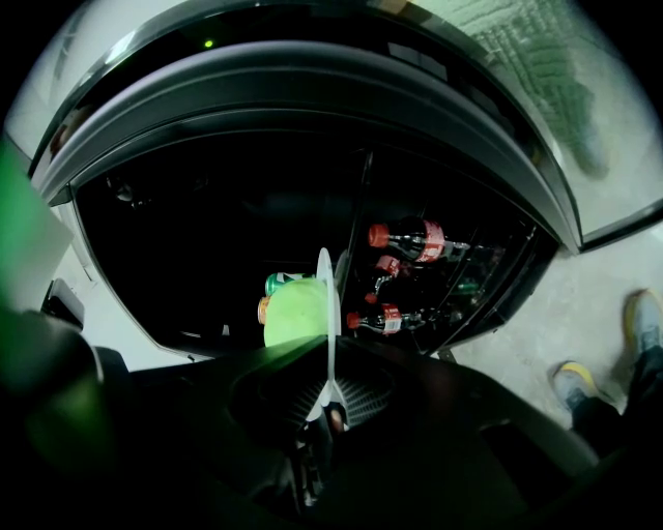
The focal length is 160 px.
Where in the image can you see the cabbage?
(295, 316)

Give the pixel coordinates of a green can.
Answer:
(278,280)

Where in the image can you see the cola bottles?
(414, 240)

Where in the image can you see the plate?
(333, 300)

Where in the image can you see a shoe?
(573, 385)

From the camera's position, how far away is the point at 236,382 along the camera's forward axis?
0.126 feet
